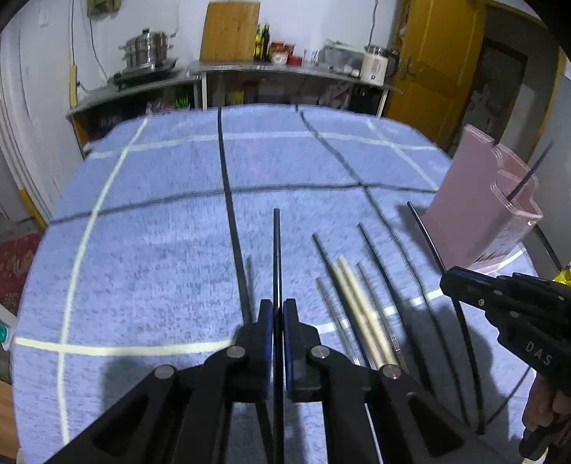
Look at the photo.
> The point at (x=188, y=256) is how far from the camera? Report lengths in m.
It's about 0.182 m away.
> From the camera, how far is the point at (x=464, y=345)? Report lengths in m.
The point at (x=464, y=345) sits about 0.150 m away.
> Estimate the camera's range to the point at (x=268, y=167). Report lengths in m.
Roughly 0.284 m.
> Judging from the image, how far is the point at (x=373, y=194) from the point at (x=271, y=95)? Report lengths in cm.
Roughly 130.0 cm in a straight line.
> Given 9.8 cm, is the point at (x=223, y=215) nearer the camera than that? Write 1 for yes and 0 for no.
0
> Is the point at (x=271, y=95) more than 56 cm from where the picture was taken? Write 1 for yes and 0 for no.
1
